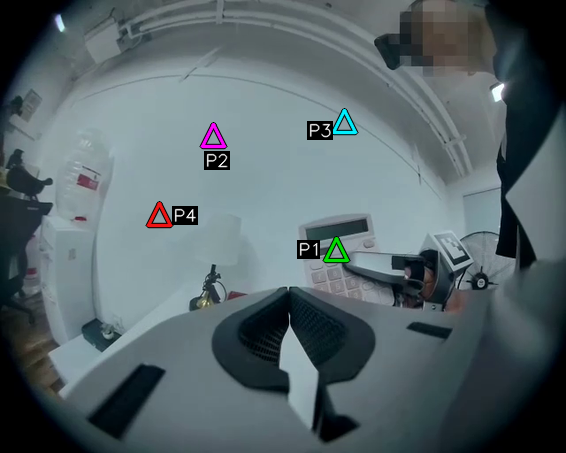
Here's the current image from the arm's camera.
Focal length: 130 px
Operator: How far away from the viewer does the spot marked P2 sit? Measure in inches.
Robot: 24 in
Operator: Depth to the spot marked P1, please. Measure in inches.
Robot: 7 in
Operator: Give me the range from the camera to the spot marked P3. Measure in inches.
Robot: 34 in
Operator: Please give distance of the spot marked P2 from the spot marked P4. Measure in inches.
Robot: 20 in
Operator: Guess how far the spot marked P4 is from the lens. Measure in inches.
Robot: 20 in
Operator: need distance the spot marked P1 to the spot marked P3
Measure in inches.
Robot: 47 in
